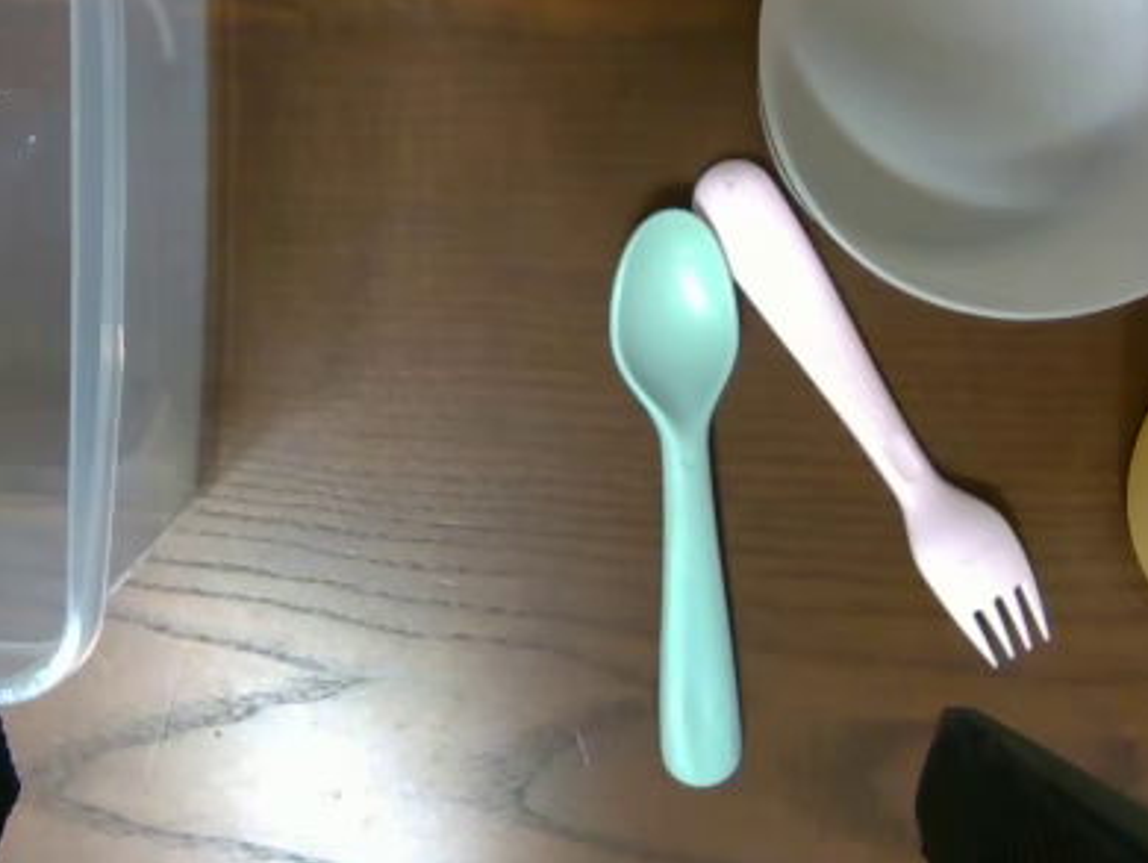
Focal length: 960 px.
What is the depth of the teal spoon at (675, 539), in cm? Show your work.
True size ≈ 16.0 cm
Opposite edges: (673, 210), (677, 779)
Size in the image = √((677 - 673)² + (779 - 210)²) = 569 px
Distance = focal length · true size / size in the image = 960 · 16.0 / 569 = 27.0 cm
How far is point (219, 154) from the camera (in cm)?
25.8
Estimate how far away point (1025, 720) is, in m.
0.268
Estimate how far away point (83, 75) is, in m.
0.256
